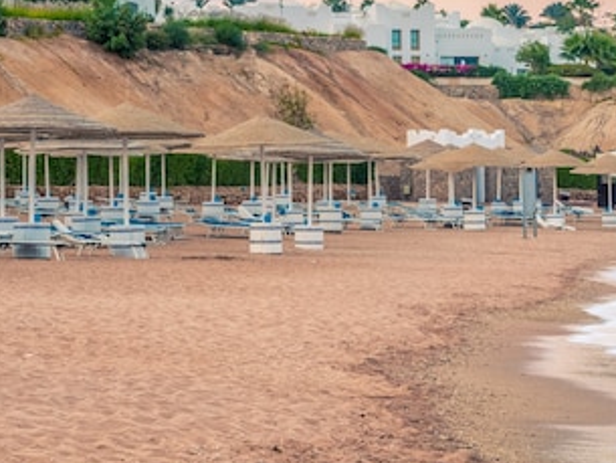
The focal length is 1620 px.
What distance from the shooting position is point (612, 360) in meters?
16.4

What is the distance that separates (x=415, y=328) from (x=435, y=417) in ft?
19.5

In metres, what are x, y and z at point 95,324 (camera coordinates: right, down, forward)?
(-2.04, 0.90, 15.69)

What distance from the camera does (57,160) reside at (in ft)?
181

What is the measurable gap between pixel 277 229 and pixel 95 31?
47.1 meters

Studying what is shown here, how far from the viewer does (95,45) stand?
74.5 metres

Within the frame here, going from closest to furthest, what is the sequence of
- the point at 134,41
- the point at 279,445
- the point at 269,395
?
the point at 279,445
the point at 269,395
the point at 134,41

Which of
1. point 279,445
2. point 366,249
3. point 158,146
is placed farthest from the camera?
point 158,146

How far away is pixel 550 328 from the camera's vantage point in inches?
761

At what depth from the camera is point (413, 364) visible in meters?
14.8

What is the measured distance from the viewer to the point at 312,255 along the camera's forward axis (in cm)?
2926

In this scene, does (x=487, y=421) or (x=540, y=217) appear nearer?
(x=487, y=421)

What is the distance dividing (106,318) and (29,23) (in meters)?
57.6

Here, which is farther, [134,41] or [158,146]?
[134,41]

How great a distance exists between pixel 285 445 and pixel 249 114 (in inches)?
2582

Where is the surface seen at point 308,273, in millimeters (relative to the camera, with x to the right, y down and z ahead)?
(0, 633, 24242)

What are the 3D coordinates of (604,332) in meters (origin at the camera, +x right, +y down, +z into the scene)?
(3.56, 1.21, 19.31)

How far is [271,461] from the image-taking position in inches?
377

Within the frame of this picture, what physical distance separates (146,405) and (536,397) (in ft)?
12.2

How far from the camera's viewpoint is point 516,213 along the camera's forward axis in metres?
46.6

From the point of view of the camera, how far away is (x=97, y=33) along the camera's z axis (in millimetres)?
74235

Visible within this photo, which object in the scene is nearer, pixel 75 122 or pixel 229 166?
pixel 75 122

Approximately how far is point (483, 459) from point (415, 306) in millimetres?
10060
